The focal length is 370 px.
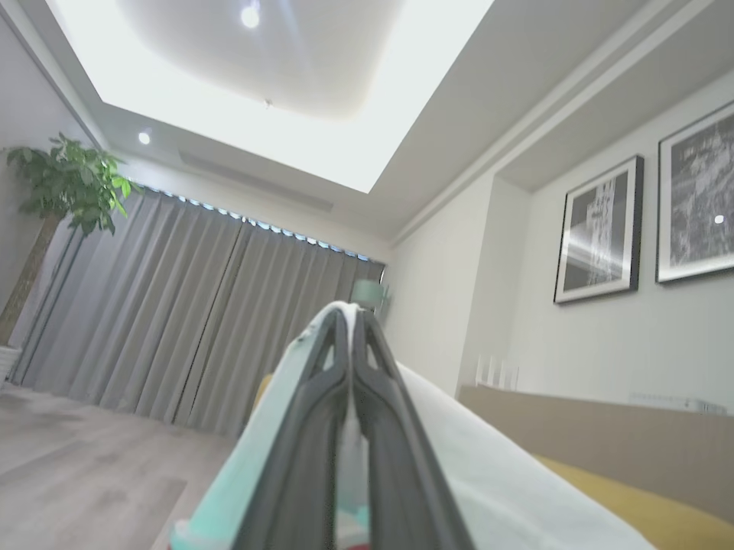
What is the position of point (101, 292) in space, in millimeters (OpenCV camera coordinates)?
(-2339, 156, 3138)

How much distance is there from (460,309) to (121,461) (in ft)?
6.801

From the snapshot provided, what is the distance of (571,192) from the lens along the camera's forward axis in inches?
79.20

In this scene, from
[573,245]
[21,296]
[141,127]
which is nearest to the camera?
[573,245]

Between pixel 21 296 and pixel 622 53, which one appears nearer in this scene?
pixel 622 53

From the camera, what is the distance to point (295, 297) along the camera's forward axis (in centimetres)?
364.2

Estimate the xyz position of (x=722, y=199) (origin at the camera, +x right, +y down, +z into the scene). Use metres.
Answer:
(1.169, -0.248, 1.246)

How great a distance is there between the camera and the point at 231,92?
2.462 m

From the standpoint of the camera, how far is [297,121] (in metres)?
2.561

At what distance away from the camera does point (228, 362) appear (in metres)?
3.324

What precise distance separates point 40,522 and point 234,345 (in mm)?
2227

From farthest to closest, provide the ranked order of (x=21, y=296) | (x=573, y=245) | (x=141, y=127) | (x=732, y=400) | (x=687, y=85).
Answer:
1. (x=141, y=127)
2. (x=21, y=296)
3. (x=573, y=245)
4. (x=687, y=85)
5. (x=732, y=400)

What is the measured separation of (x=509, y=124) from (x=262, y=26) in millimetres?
1455

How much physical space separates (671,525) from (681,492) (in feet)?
0.941

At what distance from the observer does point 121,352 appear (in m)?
3.074

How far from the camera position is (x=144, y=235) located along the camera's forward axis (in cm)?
335.8

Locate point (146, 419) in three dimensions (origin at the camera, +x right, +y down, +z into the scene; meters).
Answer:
(-1.820, 1.197, 2.917)

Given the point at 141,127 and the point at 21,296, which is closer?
the point at 21,296

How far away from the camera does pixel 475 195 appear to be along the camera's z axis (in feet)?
8.013

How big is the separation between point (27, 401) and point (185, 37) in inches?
104.94

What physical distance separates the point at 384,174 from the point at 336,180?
0.432m

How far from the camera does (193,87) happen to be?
2.483 meters

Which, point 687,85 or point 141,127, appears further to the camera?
point 141,127
